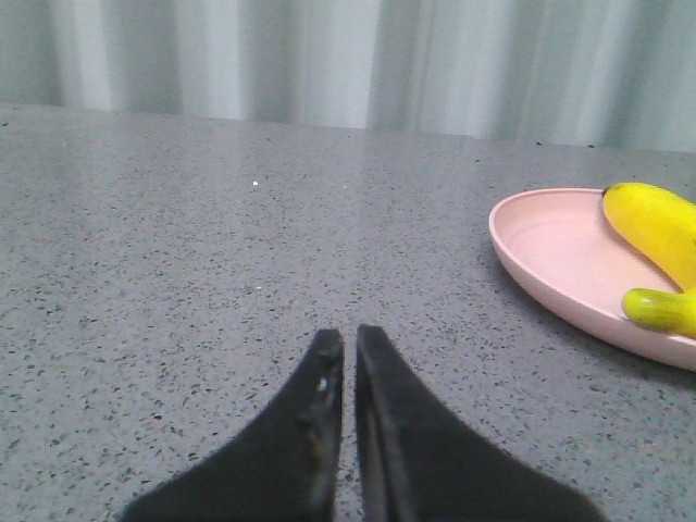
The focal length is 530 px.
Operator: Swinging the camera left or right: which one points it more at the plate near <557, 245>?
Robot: right
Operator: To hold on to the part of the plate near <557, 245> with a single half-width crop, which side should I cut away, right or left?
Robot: left
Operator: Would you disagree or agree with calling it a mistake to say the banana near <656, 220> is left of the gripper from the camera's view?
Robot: agree
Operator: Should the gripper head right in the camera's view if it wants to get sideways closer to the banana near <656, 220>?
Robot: yes
